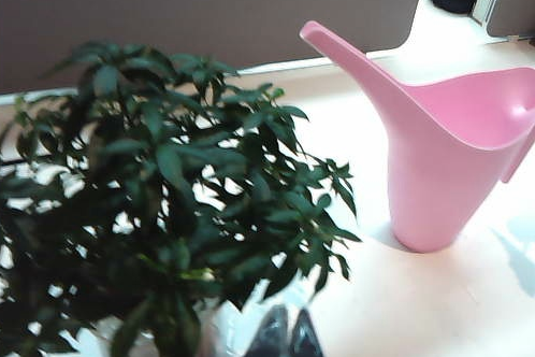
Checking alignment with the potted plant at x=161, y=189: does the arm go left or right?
Should be left.
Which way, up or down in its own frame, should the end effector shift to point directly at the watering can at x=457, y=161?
Shift down.
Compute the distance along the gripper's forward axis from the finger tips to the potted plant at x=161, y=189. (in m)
Close to 0.112 m.
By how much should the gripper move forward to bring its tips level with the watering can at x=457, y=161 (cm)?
32.9 cm more.
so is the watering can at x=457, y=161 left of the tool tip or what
no
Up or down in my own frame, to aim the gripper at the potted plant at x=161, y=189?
Shift down.
